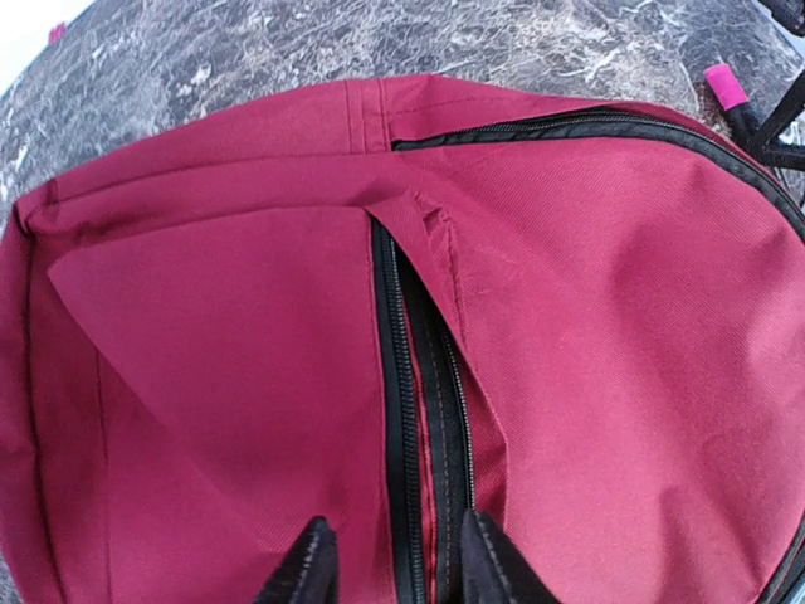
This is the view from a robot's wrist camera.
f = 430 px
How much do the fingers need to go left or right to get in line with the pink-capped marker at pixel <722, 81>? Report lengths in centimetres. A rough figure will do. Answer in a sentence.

Seen from the wrist camera, the pink-capped marker at pixel <722, 81> is offset from the fingertips by 23 centimetres to the right.

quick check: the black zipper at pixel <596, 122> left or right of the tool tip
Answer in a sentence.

To reach the black zipper at pixel <596, 122>, the hand has to go right.

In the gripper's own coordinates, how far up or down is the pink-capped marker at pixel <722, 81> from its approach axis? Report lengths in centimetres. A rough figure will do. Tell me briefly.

You'd move 14 centimetres up.

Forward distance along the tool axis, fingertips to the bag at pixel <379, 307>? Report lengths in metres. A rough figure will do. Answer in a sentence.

Only counting the approach direction, the bag at pixel <379, 307> is forward of the fingertip plane by 0.08 metres.

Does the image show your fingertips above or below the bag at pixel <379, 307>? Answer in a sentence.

The fingertips appear below the bag at pixel <379, 307> in the image.

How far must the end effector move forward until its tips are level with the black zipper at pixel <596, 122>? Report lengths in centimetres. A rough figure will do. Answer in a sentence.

The along-axis distance from the fingertips to the black zipper at pixel <596, 122> works out to 11 centimetres.

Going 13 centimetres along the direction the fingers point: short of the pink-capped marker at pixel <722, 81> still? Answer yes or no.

Yes

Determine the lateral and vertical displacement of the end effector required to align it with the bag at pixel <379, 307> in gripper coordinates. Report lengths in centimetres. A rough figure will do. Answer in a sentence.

Move the gripper 1 centimetre to the left and 2 centimetres up.

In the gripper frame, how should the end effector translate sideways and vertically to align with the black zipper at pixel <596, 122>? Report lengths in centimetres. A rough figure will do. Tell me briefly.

You'd move 8 centimetres to the right and 9 centimetres up.

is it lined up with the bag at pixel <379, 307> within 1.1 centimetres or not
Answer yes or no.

No

